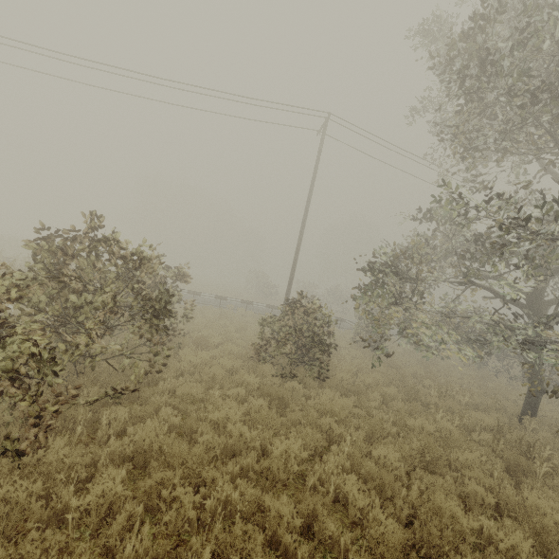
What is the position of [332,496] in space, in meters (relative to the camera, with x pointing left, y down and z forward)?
(-0.87, 3.61, 5.12)

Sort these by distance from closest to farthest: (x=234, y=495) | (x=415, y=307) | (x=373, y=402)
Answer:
(x=234, y=495) → (x=373, y=402) → (x=415, y=307)

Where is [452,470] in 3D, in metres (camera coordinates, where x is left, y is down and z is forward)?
(-3.73, 4.12, 6.69)

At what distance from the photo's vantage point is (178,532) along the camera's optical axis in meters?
3.83

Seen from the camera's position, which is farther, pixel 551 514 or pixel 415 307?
pixel 415 307

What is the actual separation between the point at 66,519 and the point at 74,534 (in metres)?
0.57

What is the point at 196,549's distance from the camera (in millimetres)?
3536

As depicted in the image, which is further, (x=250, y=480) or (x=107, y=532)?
(x=250, y=480)

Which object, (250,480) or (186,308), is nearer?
(250,480)

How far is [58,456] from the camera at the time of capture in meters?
4.13

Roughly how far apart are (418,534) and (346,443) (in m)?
2.03

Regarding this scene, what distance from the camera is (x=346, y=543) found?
159 inches

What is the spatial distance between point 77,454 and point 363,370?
10729mm

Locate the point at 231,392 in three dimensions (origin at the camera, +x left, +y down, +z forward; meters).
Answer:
(1.19, 2.77, 7.47)

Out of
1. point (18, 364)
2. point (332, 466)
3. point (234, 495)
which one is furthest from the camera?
point (332, 466)

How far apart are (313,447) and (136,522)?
340cm

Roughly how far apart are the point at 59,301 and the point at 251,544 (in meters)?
5.18

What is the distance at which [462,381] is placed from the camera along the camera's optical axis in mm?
14245

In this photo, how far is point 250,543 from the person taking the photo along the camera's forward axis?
138 inches

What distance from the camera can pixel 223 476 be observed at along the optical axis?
4.88 m
